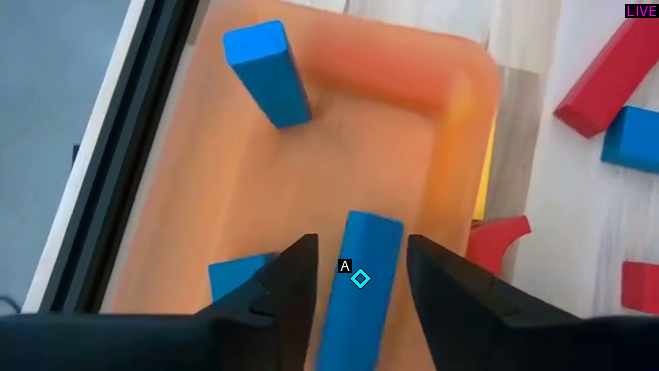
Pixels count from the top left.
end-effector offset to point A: 0.0 centimeters to the left; 1.5 centimeters down; 0.3 centimeters forward
